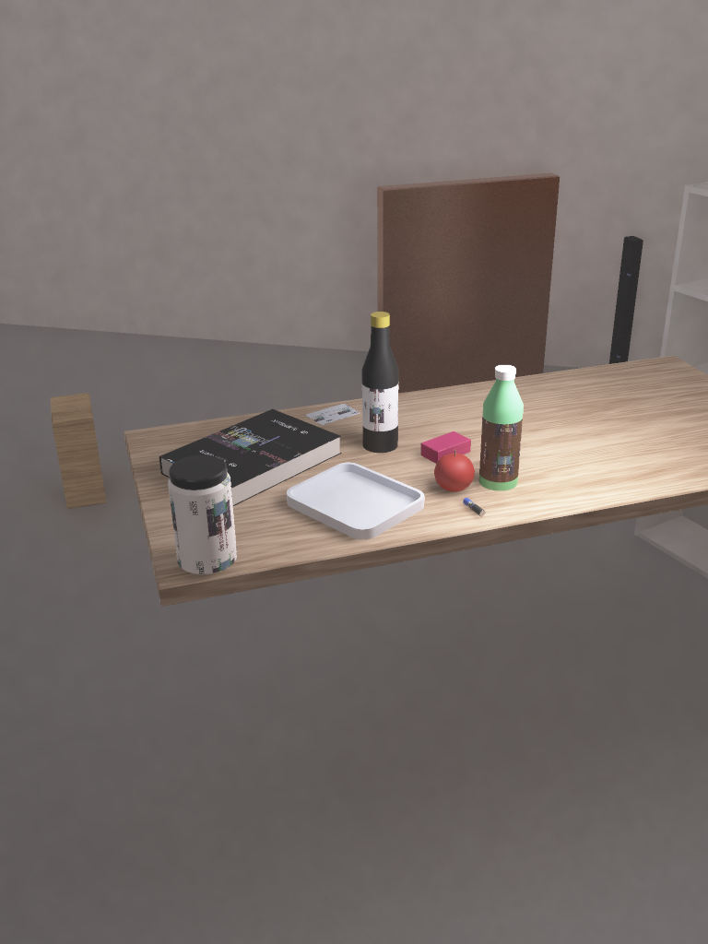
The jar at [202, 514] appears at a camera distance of 4.0 ft.
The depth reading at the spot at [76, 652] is 7.6 ft.
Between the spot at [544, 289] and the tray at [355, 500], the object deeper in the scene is the spot at [544, 289].
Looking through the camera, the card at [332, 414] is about 5.6 ft away.
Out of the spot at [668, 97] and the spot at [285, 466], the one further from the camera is the spot at [668, 97].
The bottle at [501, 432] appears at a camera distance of 4.6 ft.
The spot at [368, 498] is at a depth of 4.7 ft.
